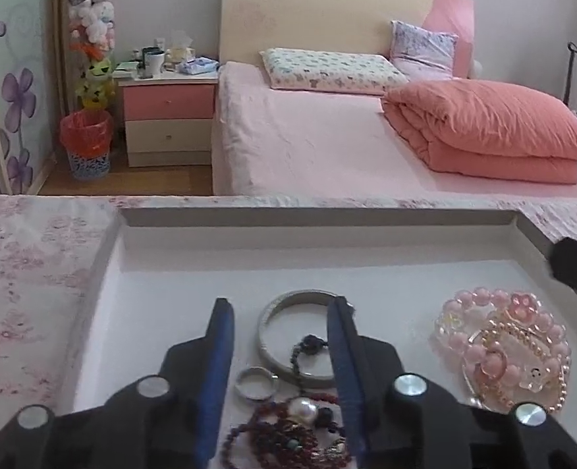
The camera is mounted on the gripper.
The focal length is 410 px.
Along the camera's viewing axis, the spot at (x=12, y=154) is 1345 mm out.
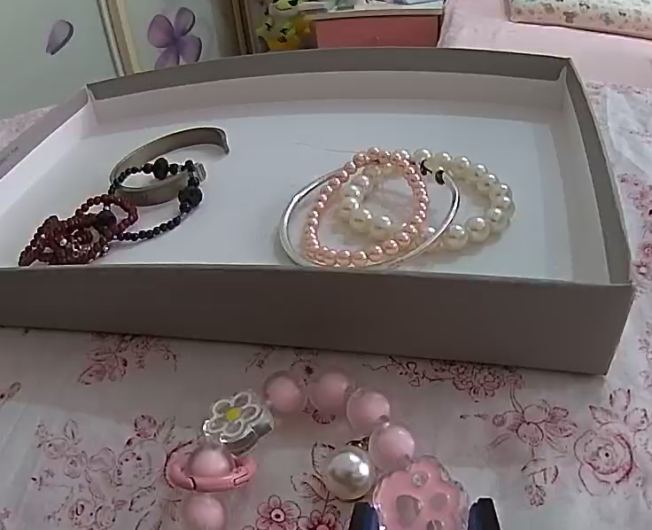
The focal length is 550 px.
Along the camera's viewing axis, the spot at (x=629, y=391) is 136 mm out.
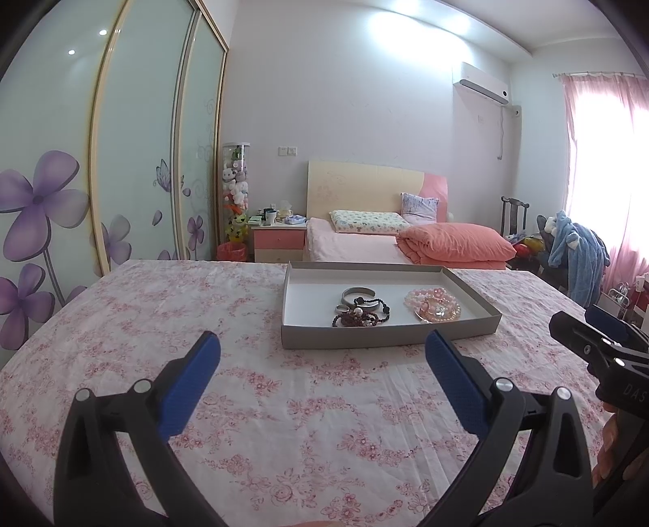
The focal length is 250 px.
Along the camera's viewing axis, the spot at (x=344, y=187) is 2244 mm out.
